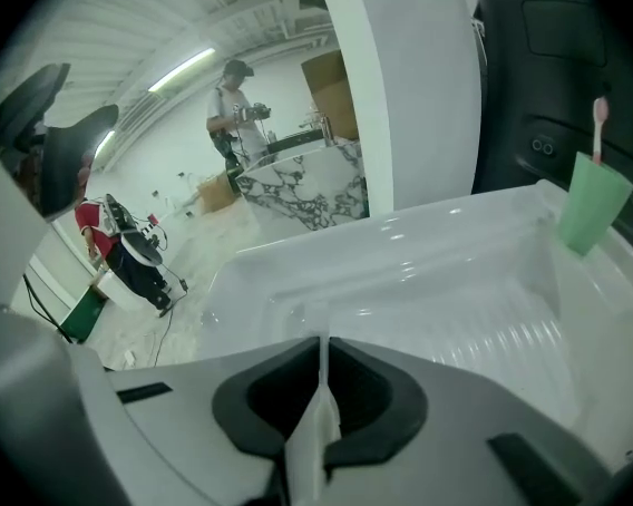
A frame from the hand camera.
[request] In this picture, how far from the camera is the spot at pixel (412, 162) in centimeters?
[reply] 28.7 centimetres, roughly.
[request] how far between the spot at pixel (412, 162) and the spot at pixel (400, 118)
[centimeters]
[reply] Close to 8.9 centimetres.
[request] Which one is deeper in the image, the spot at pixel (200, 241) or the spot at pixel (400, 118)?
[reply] The spot at pixel (200, 241), I'd say.
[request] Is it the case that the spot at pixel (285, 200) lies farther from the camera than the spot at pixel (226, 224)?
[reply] no
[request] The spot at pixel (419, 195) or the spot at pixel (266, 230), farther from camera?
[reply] the spot at pixel (266, 230)
